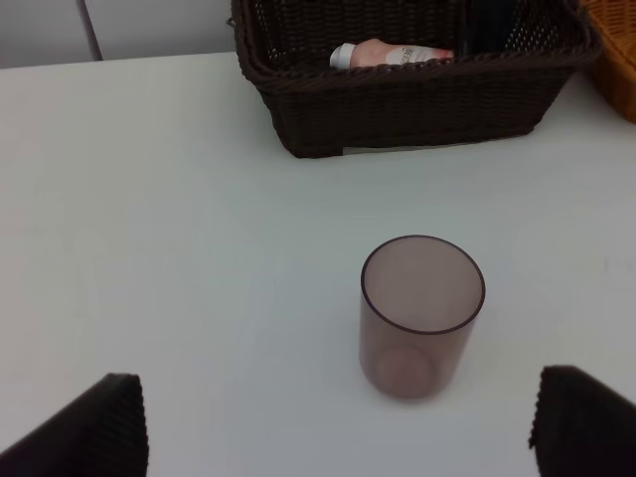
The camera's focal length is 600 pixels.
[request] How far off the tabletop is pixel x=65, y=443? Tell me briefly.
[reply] Its height is 285 mm.
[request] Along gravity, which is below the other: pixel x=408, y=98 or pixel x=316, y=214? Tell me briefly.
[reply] Pixel x=316, y=214 is lower.
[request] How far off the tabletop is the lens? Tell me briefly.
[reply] The camera is at 368 mm.
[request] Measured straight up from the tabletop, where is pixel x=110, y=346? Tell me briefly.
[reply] It's 0 mm up.
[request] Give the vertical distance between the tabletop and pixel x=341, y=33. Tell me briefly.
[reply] Its height is 27 mm.
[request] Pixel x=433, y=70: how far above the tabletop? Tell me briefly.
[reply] It's 100 mm up.
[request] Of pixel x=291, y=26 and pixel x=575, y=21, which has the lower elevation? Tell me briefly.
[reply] It's pixel x=291, y=26.
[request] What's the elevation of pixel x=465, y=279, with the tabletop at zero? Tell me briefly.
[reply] Its height is 80 mm.
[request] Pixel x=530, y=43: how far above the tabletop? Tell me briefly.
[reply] It's 46 mm up.
